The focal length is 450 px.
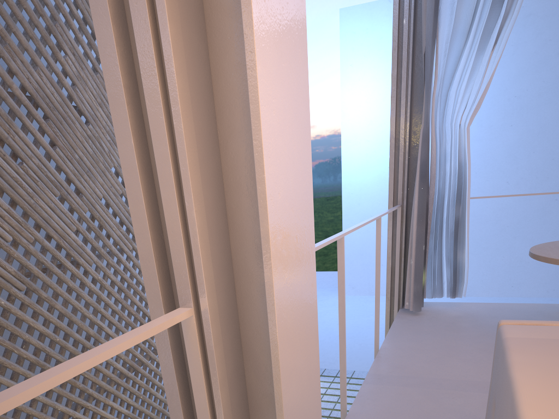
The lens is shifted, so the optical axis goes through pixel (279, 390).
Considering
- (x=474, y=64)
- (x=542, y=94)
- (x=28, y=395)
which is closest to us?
(x=28, y=395)

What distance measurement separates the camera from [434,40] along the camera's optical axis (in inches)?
66.6

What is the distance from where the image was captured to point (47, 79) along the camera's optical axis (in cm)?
217

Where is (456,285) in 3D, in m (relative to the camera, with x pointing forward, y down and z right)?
(2.10, -0.49, 0.83)

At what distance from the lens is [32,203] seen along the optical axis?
2.11 meters

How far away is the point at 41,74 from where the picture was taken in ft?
6.99

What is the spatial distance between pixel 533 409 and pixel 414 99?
195 centimetres

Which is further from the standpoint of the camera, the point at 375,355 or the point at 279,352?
the point at 375,355

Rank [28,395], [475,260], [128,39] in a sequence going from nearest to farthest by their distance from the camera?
[28,395]
[128,39]
[475,260]

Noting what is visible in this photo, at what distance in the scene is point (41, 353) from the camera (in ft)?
12.2

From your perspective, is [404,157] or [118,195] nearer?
[404,157]

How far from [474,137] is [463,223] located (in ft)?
20.6

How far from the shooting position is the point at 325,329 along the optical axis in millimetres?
6783

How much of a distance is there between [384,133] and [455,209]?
21.0 feet

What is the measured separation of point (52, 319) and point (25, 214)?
505mm

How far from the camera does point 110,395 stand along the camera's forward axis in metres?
2.83

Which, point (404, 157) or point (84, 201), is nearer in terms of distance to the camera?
point (404, 157)

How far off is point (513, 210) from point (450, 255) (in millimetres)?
6293

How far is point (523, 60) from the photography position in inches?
252

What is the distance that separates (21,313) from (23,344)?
0.58 ft

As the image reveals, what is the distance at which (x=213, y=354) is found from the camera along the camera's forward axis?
51 centimetres

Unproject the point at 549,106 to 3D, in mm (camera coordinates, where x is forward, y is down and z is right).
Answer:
(6493, -4106, 3902)

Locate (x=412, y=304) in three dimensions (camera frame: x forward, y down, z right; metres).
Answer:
(2.11, -0.40, 0.62)
